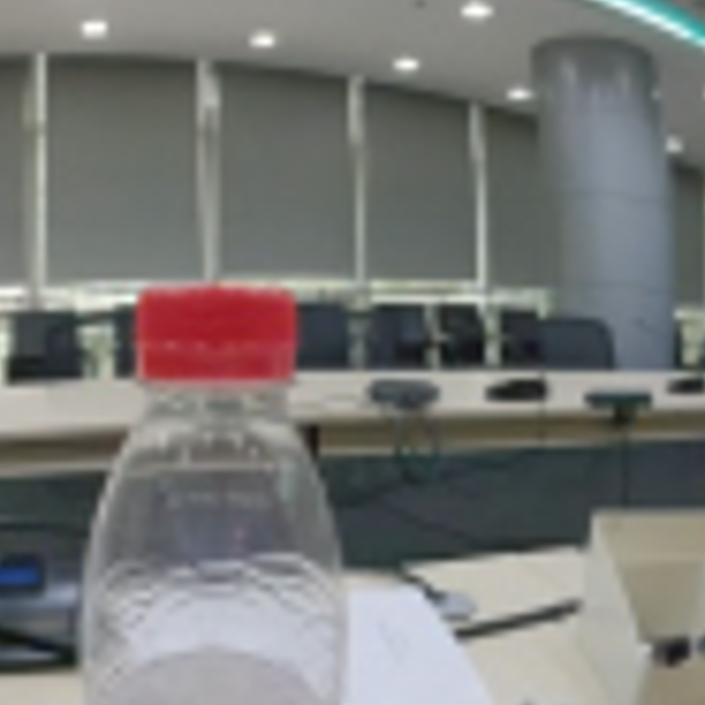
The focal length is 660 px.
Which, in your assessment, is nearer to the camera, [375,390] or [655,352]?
[375,390]

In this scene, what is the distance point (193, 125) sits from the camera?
4900mm

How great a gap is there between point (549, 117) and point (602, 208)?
2.635 feet

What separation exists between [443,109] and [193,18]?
2.634 metres

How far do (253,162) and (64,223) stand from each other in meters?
1.566

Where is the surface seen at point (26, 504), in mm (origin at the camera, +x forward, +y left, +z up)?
(1592, 870, -395)

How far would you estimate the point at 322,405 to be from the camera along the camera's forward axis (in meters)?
1.878

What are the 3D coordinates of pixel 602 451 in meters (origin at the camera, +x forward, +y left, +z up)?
(2.037, -0.826, -0.287)

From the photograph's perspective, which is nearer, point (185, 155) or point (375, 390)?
point (375, 390)

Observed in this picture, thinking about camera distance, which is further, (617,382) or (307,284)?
(307,284)

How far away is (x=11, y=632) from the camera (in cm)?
45.5

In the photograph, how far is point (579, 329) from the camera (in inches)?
141.32

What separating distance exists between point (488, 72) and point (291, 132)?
176.1 cm

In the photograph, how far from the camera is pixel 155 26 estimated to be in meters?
4.104

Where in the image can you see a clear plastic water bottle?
[216,640]

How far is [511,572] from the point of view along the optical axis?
72.5 cm

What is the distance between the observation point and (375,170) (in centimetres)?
562.4

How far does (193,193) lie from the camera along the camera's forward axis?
194.79 inches
